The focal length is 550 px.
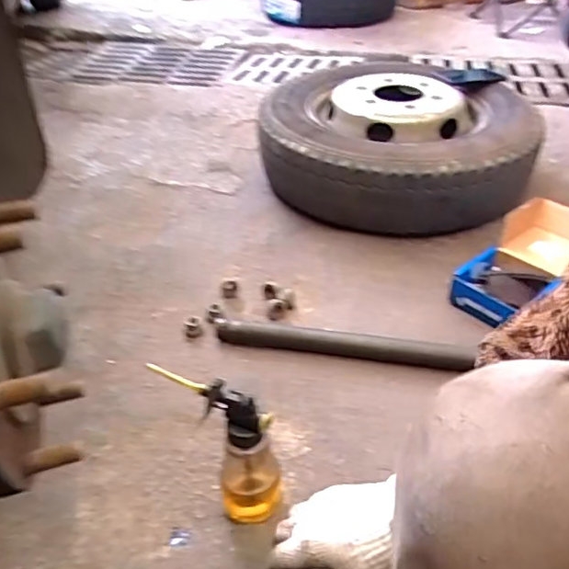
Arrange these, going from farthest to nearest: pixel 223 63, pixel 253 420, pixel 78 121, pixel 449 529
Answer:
1. pixel 223 63
2. pixel 78 121
3. pixel 253 420
4. pixel 449 529

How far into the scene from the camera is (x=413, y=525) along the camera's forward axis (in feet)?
0.722

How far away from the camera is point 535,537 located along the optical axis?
192 millimetres

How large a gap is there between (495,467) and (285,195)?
3.164 feet

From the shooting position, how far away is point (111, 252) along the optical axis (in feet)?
3.410

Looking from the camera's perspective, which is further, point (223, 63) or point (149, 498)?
point (223, 63)

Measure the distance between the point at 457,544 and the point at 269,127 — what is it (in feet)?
3.333

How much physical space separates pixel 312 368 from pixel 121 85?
4.545 feet

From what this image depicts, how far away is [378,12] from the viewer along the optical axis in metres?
2.518

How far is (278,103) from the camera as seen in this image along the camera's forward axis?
1.177m

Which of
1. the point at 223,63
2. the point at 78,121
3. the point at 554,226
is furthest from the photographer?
the point at 223,63

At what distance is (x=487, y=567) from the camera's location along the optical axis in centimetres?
19.7

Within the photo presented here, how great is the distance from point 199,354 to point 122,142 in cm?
83.0

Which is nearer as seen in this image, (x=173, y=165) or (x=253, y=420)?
(x=253, y=420)

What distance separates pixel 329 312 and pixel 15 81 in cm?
56.5

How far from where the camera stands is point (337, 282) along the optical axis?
98.4 cm

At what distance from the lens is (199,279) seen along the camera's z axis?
38.69 inches

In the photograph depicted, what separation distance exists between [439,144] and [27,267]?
2.599ft

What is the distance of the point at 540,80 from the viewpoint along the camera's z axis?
181.3 cm

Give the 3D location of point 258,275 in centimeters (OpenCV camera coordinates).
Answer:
(-4.7, -1.7, 98.9)

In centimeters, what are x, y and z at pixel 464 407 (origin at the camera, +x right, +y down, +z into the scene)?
(7.6, 5.2, 23.3)

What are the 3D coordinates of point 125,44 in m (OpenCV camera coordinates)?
(-0.608, -0.917, 2.075)

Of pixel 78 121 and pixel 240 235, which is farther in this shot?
pixel 78 121
